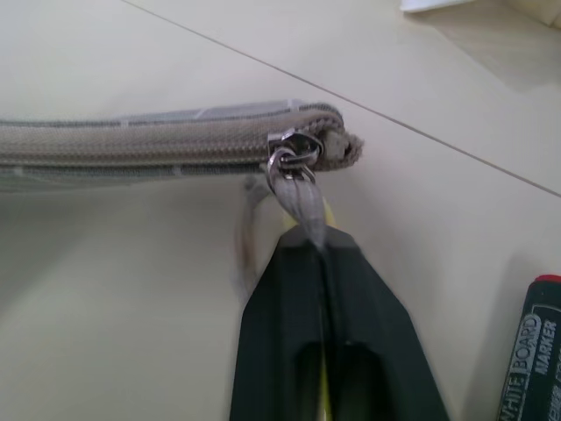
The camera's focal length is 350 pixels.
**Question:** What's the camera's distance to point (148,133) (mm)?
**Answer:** 88mm

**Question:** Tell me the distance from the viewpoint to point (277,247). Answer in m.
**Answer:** 0.074m

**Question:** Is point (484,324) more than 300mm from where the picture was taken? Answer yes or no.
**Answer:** no

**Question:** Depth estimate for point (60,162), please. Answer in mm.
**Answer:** 93mm

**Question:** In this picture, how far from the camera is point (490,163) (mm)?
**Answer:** 206mm

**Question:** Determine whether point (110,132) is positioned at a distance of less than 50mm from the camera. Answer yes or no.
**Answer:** no

